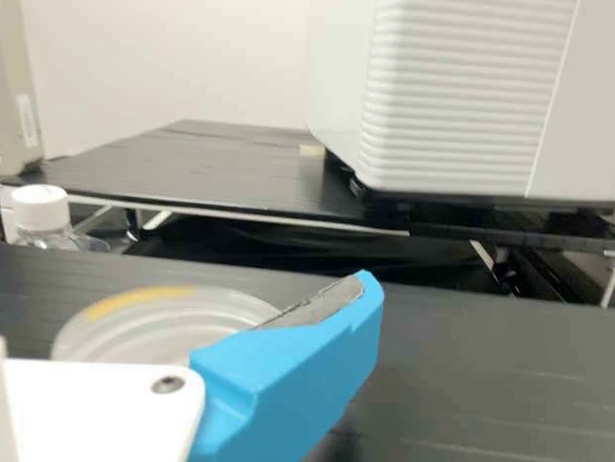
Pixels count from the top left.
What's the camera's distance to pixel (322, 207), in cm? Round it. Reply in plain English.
The z-distance from the camera to pixel (322, 207) is 46 centimeters.
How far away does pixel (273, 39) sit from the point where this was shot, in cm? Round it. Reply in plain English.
Pixel (273, 39) is at a depth of 107 centimeters.
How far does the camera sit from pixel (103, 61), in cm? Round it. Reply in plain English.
From the lens, pixel (103, 61) is about 112 centimeters away.
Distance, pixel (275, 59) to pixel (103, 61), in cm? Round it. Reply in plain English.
Pixel (103, 61) lies at a distance from pixel (275, 59) of about 44 centimeters.
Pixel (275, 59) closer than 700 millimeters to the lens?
No
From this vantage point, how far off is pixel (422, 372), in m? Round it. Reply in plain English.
In camera coordinates, pixel (422, 372) has a depth of 0.22 meters.
